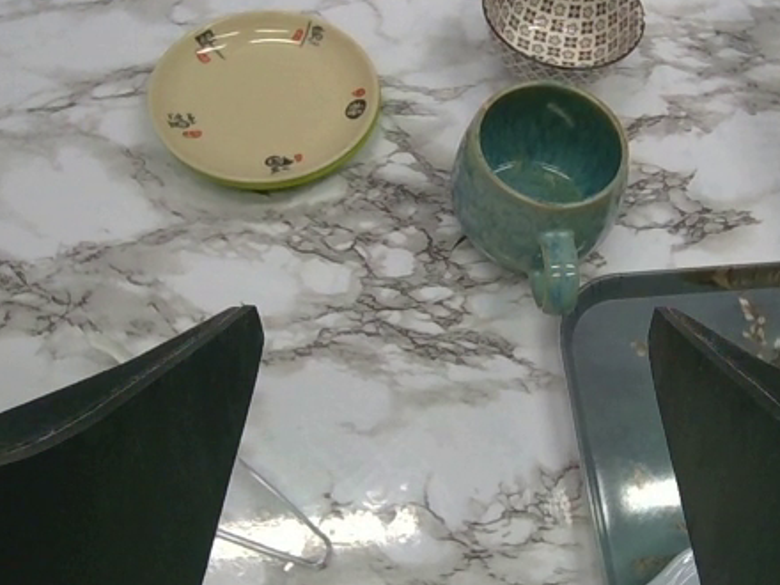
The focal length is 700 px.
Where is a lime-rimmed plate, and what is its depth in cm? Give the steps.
Location: (263, 96)
Edge pixels: (148, 101), (382, 101)
Apparent span = 382 - 148 = 234 px
Actual span ~ 15.4 cm
Distance = focal length * actual span / apparent span = 700 * 15.4 / 234 = 46.1 cm
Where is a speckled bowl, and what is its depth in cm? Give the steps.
Location: (562, 2)
Edge pixels: (484, 9), (642, 9)
Apparent span = 642 - 484 = 158 px
Actual span ~ 11.4 cm
Distance = focal length * actual span / apparent span = 700 * 11.4 / 158 = 50.5 cm
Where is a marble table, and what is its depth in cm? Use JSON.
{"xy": [126, 284], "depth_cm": 41.7}
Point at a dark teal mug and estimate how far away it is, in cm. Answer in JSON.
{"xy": [541, 167], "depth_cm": 47.7}
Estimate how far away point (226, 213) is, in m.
0.448
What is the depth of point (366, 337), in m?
0.417
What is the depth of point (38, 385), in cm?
38.2
